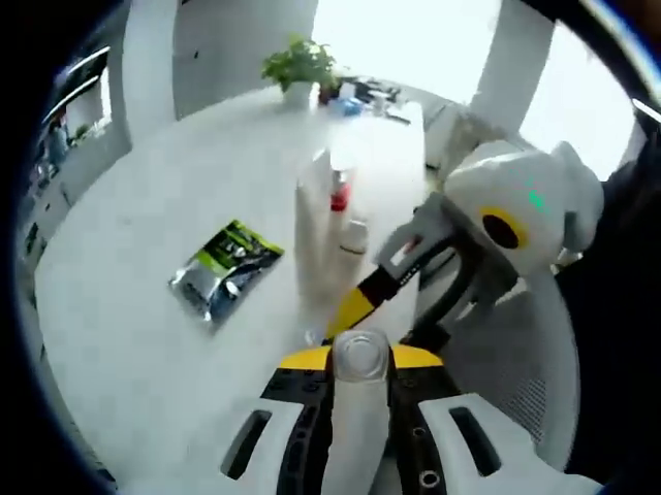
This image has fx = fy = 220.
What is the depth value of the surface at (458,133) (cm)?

roughly 166.5 cm

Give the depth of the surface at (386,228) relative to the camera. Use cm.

roughly 37.3 cm

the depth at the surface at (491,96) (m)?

roughly 1.383 m

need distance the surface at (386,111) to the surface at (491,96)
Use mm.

roughly 1521 mm

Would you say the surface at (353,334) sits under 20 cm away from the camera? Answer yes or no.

yes

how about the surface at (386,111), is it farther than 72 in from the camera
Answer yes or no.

no

